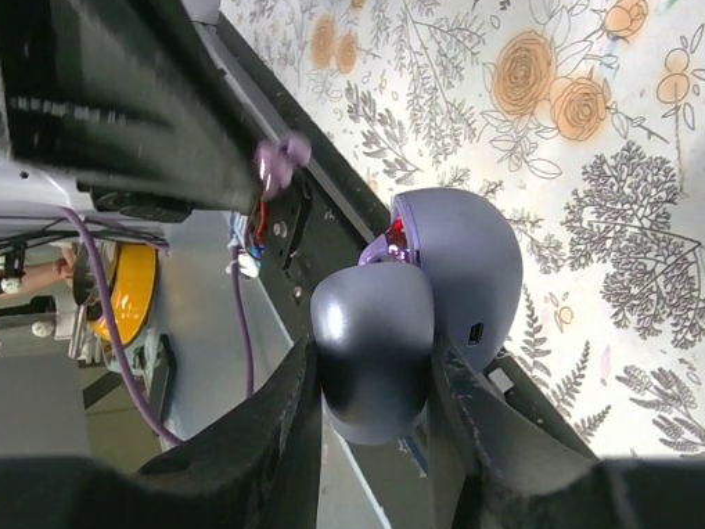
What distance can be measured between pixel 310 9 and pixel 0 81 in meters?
0.34

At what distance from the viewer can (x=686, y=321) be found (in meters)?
0.22

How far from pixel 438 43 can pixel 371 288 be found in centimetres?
25.8

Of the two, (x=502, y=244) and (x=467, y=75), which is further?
(x=467, y=75)

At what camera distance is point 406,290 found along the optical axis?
121mm

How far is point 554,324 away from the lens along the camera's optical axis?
269mm

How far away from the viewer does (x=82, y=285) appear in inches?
37.84

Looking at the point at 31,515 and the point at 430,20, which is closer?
the point at 31,515

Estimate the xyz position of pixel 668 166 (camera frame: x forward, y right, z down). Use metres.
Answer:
(0.222, 0.120, -0.037)

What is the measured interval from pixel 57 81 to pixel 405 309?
14.2 centimetres

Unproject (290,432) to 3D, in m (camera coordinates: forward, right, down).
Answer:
(0.088, -0.009, 0.025)

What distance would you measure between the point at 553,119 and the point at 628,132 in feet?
0.13

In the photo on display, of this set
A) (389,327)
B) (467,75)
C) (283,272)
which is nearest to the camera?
(389,327)

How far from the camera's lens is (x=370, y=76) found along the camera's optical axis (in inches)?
15.78

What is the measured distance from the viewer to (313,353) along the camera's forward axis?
5.04 inches

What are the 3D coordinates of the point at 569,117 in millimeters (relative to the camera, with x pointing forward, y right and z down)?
(262, 96, -65)

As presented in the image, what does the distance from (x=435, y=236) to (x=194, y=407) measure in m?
0.70

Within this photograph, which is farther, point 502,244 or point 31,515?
point 502,244

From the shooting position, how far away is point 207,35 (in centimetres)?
70.7

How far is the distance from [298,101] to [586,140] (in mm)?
294

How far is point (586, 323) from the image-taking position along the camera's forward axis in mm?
254

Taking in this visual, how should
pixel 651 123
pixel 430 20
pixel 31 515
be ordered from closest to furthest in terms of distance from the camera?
1. pixel 31 515
2. pixel 651 123
3. pixel 430 20

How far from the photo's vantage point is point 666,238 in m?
0.22
